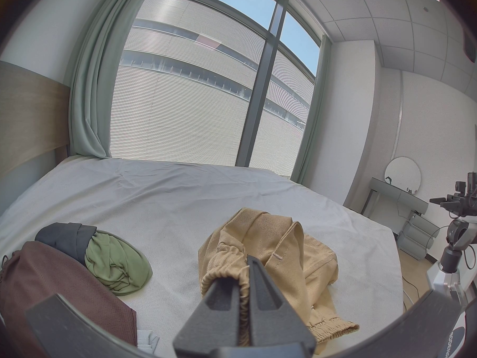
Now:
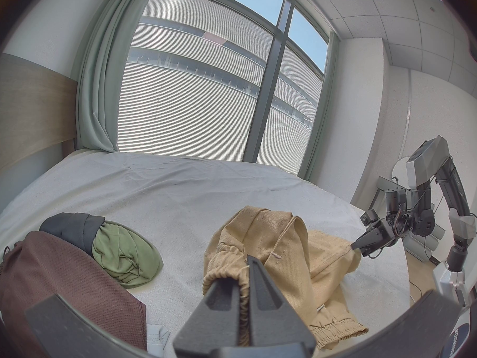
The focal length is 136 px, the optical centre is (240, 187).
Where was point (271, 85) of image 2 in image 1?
[263, 88]
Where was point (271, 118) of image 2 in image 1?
[264, 121]
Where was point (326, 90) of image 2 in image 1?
[318, 92]
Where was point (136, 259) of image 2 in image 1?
[126, 268]
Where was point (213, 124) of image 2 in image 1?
[206, 129]
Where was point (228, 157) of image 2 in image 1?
[221, 161]
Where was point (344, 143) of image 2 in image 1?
[336, 145]
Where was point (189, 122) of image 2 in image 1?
[181, 128]
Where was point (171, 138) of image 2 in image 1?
[163, 144]
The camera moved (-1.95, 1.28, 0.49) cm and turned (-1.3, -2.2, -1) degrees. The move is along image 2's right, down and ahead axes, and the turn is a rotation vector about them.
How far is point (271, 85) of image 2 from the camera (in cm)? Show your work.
In image 1: (263, 88)
Lens distortion: too large to triangulate
Depth by eye ≈ 122.2 cm
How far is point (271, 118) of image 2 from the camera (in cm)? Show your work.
In image 1: (264, 121)
Lens distortion: small
With the camera's turn undone = (264, 121) rotated by (1.3, 2.2, 1) degrees = (271, 117)
Shift in y = 117 - 118 = -1 px, too small to triangulate
Depth by eye ≈ 144.9 cm
